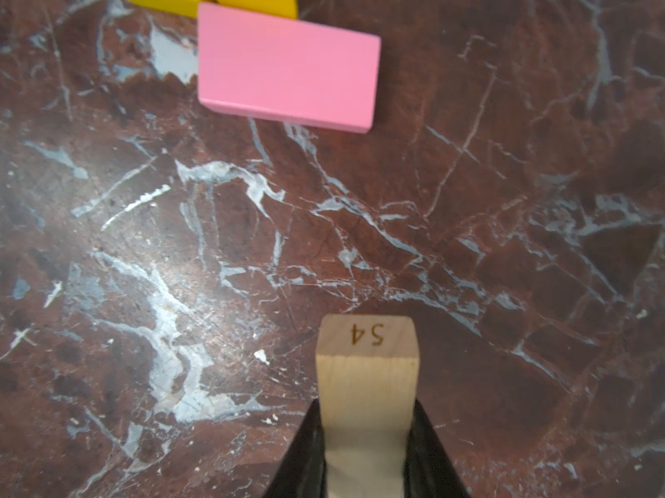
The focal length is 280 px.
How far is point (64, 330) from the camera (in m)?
0.118
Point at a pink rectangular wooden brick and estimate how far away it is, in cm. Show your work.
Position in the image: (282, 69)
Endpoints: (198, 55), (376, 81)
Size in the image = √((376 - 198)² + (81 - 55)²) = 180 px
Physical size ≈ 6.1 cm
Depth = focal length · physical size / size in the image = 280 · 6.1 / 180 = 9.5 cm
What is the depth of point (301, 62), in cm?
9.8
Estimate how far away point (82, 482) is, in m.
0.132
